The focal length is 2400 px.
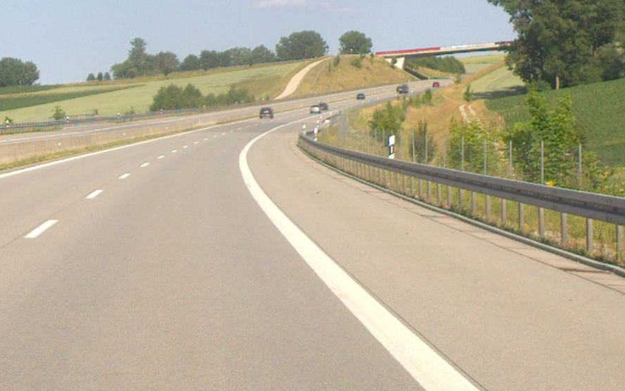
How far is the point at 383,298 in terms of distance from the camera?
2129cm

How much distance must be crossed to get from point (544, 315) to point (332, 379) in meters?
5.29

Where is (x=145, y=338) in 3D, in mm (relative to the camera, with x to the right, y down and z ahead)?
(-1201, 1020, 17224)

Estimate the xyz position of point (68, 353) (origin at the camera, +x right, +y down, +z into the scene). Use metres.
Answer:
(-1.64, 1.05, 16.02)

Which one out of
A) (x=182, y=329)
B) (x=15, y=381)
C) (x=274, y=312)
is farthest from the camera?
(x=274, y=312)

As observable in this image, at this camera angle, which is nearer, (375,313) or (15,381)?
(15,381)

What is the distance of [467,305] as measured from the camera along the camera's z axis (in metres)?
20.5

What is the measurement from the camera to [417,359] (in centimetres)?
1579

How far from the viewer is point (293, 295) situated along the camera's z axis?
2153cm

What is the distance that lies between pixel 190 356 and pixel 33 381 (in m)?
1.96

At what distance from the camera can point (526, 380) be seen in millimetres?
14754

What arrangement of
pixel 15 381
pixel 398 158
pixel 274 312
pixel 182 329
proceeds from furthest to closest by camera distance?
pixel 398 158
pixel 274 312
pixel 182 329
pixel 15 381

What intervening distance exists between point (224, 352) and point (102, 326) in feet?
7.40

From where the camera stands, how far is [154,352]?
635 inches

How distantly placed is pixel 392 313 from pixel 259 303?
1.46m

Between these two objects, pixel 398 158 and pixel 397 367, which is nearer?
pixel 397 367

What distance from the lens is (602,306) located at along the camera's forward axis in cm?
2055

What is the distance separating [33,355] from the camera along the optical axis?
51.9ft

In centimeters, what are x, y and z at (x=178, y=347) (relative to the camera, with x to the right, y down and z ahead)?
(-93, 104, 1658)

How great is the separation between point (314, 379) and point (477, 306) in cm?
622

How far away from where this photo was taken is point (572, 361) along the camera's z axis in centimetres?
1593

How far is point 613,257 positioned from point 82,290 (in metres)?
8.31

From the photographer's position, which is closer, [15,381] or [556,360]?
[15,381]
